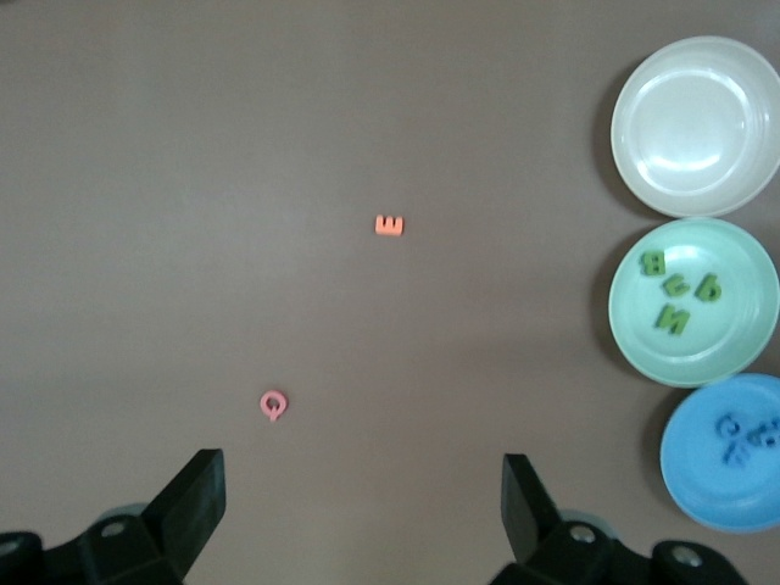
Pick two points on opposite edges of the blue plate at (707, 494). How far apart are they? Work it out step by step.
True size: about 18.3 cm
Edges: (719, 382), (719, 529)
Size in the image = 529 - 382 = 147 px
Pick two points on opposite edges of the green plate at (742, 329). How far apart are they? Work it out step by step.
True size: about 19.6 cm
Edges: (657, 228), (730, 375)
Size in the image = sqrt((730 - 657)^2 + (375 - 228)^2) = 164 px
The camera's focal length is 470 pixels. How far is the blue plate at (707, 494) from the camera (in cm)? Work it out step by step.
Depth = focal length * true size / size in the image = 470 * 18.3 / 147 = 58.5 cm
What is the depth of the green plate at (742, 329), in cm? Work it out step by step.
Depth = focal length * true size / size in the image = 470 * 19.6 / 164 = 56.2 cm
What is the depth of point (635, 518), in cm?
60.5
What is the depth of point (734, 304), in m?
0.57
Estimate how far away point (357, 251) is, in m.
0.58
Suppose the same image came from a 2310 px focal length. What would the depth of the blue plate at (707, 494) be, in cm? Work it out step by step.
Depth = focal length * true size / size in the image = 2310 * 18.3 / 147 = 287.6 cm
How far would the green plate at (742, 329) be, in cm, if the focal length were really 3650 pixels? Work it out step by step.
Depth = focal length * true size / size in the image = 3650 * 19.6 / 164 = 436.2 cm
